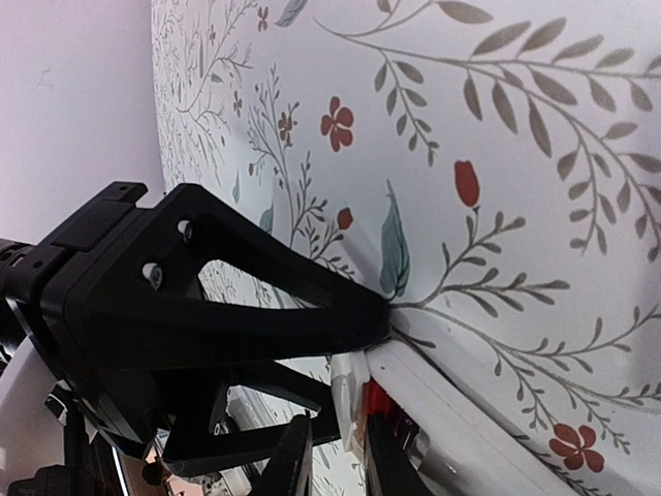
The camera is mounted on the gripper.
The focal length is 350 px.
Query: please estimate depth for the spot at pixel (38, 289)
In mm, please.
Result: Around 66 millimeters.
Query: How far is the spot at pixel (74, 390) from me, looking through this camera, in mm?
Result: Maybe 85 millimeters.
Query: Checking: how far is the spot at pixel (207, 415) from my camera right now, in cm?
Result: Looks like 12.2 centimeters.
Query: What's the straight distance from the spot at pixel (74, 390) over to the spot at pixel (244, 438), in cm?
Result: Looks like 6.3 centimeters.
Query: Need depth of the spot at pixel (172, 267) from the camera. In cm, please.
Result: Roughly 9.4 centimeters.
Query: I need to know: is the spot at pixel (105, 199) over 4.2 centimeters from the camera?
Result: yes
